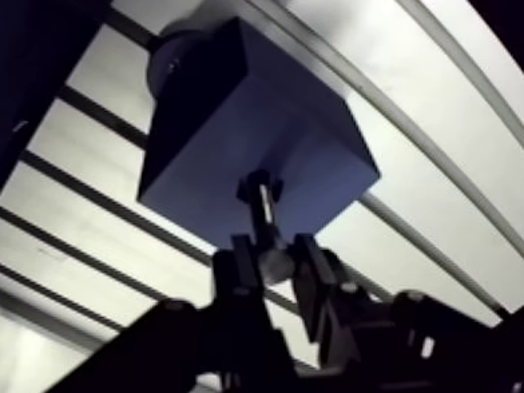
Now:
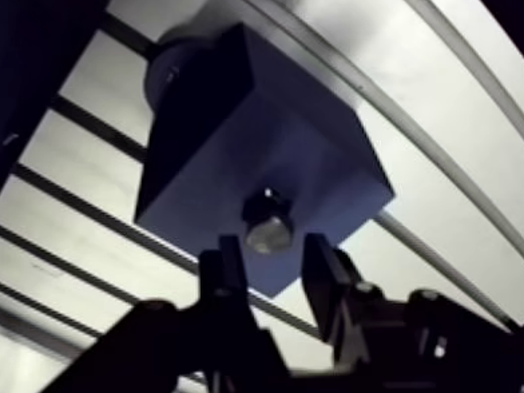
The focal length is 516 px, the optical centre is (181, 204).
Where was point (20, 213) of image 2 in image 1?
[27, 198]
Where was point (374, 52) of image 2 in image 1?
[363, 45]
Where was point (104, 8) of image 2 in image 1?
[109, 4]
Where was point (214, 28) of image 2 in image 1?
[212, 22]
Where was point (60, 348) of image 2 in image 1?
[65, 332]
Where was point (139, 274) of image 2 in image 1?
[140, 258]
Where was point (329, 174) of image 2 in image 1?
[318, 157]
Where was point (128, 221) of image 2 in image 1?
[130, 205]
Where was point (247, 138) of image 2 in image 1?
[242, 122]
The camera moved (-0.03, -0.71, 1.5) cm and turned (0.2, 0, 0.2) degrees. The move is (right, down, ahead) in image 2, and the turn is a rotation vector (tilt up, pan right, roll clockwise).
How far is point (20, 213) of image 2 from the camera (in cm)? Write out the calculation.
Same point in image 1: (27, 198)
Lens distortion: too large to triangulate
Depth by eye ≈ 29.4 cm
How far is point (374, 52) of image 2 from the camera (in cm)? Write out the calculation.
Same point in image 1: (363, 45)
Lens distortion: too large to triangulate
Depth by eye ≈ 22.3 cm
